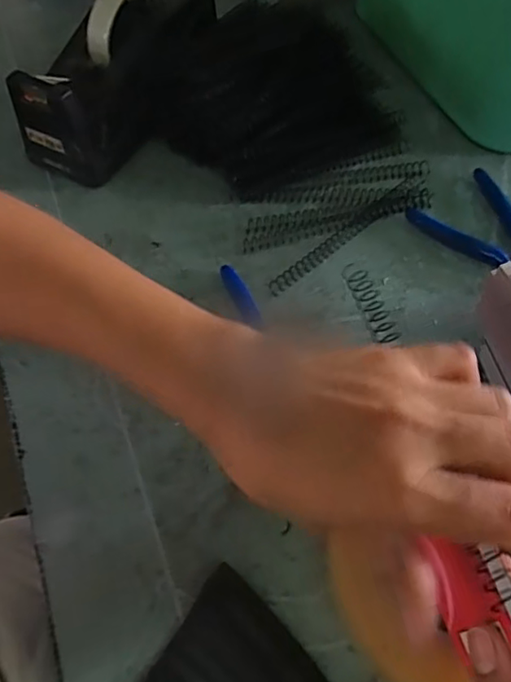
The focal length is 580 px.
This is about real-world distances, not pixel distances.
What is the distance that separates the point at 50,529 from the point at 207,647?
116 mm

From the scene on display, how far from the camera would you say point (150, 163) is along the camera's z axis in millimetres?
500

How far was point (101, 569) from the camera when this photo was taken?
0.36m

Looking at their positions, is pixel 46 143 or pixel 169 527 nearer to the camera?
pixel 169 527

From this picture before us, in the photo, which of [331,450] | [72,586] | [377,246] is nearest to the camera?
[331,450]

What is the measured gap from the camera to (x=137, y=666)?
33.4cm

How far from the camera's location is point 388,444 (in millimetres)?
201

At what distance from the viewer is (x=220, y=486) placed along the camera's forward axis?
0.37 meters

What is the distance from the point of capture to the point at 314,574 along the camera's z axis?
347 millimetres

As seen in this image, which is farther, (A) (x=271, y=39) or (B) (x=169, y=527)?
(A) (x=271, y=39)

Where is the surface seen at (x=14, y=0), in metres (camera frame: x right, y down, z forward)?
(-0.292, -0.417, 0.659)

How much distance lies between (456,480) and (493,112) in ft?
1.26

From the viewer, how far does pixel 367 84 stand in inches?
19.27

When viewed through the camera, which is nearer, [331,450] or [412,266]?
[331,450]

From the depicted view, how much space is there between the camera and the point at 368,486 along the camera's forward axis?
20.1 cm

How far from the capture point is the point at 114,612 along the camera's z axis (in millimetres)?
345

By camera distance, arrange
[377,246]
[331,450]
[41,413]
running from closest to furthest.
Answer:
[331,450] → [41,413] → [377,246]

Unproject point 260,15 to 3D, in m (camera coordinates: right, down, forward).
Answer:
(0.005, -0.304, 0.491)

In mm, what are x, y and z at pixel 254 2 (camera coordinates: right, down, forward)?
(-1, -333, 515)

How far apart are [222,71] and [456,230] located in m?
0.23

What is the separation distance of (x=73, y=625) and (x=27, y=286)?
19.1cm

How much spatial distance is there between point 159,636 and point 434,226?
1.095 ft

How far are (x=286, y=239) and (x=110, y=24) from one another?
22.8cm
